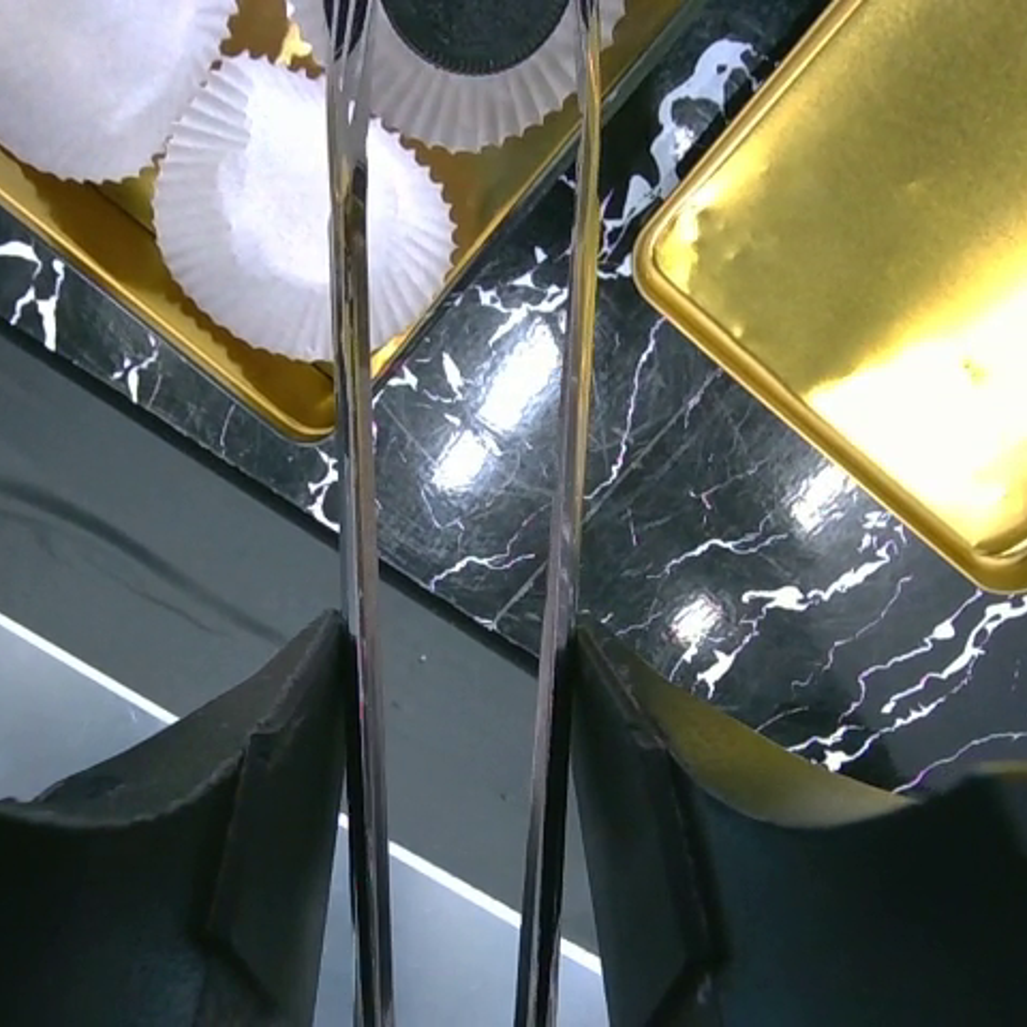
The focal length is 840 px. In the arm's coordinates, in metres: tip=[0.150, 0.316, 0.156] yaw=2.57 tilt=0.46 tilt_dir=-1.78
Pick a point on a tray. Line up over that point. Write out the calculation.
Tray: at (901, 247)
Going straight down, the gripper lands at: (537, 394)
Error right in the picture ≈ 0.104 m
Error up in the picture ≈ 0.049 m
Picture right, in the arm's axes = (cos(yaw), sin(yaw)) = (cos(2.57), sin(2.57)) = (-0.841, 0.541)
Picture up, in the arm's axes = (-sin(yaw), cos(yaw)) = (-0.541, -0.841)
Move = error right * picture right + error up * picture up = 0.104 * (-0.841, 0.541) + 0.049 * (-0.541, -0.841) = (-0.114, 0.015) m
New position = tip + move = (0.150, 0.316) + (-0.114, 0.015) = (0.036, 0.331) m
Length of the move = sqrt((-0.114)^2 + 0.015^2) = 0.115 m
Lined up already (within 0.02 m)? 0.115 >= 0.02, so no
